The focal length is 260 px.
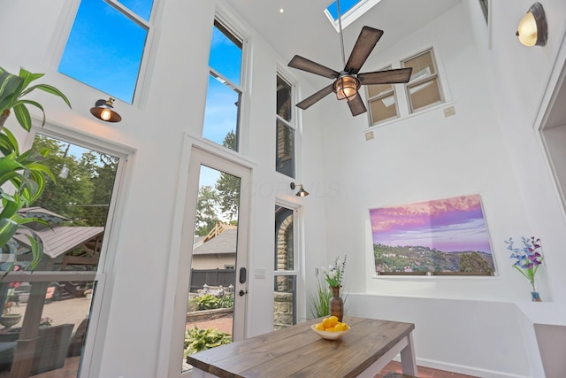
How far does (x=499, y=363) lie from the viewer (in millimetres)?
2955

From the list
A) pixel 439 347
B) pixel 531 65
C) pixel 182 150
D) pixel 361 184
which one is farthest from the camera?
pixel 361 184

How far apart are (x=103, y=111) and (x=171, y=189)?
88 cm

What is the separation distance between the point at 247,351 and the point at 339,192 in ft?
12.3

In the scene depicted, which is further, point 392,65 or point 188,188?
point 392,65

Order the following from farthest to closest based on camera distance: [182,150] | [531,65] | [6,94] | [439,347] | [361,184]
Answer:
[361,184]
[439,347]
[182,150]
[531,65]
[6,94]

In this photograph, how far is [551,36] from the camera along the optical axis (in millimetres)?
1396

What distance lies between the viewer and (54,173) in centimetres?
199

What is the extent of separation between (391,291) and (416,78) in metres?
3.66

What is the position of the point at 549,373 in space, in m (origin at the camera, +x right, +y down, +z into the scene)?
(2.07, 1.43, 2.03)

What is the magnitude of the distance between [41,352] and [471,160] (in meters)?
5.02

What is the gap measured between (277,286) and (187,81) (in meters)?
2.92

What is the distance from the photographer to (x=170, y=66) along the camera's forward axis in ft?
9.17

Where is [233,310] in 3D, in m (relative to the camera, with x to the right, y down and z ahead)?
(-0.56, 1.39, 3.00)

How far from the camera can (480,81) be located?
3.94 m

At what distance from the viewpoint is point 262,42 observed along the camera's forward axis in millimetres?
4352

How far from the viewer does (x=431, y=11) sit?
442 centimetres

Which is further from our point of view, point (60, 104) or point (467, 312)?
point (467, 312)

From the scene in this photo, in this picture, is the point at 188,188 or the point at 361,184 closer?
the point at 188,188

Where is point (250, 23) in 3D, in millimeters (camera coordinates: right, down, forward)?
(-512, -2624, 4137)

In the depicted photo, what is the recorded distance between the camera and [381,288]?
4.04 m

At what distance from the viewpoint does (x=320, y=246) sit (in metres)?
4.68

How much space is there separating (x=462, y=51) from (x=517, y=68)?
2.51 m
